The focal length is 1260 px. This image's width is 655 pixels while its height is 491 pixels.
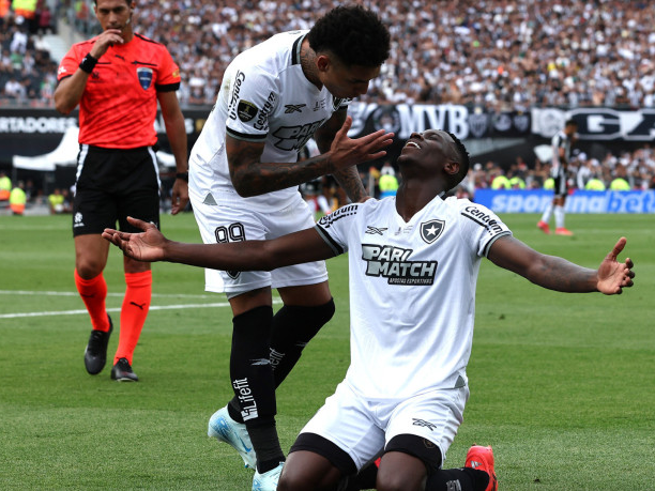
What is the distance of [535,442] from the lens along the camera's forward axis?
5.76 meters

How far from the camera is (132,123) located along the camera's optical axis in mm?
8255

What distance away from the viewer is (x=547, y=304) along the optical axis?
41.5 ft

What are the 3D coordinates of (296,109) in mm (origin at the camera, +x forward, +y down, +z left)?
(5280, -570, 128)

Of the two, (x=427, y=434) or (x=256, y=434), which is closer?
(x=427, y=434)

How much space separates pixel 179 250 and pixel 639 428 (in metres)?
2.61

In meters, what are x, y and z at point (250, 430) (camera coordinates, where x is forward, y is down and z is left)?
(5.11, 0.75, 0.31)

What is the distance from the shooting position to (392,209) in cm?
457

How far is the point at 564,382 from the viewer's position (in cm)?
756

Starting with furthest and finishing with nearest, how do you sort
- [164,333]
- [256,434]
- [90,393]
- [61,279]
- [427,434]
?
[61,279], [164,333], [90,393], [256,434], [427,434]

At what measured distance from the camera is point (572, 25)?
165 ft

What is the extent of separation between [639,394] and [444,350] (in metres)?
3.07

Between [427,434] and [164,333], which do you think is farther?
[164,333]

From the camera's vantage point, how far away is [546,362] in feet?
27.8

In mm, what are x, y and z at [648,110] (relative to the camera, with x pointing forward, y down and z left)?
(44785, -4839, -11498)

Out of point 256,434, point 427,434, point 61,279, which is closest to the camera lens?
point 427,434

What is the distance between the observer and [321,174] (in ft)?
15.6

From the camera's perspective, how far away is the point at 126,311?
8146 millimetres

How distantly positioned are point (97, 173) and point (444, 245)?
4.20m

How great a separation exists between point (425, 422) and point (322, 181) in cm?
3628

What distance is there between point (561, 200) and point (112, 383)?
61.4 feet

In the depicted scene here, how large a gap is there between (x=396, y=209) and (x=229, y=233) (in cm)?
105

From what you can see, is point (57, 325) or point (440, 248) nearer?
point (440, 248)
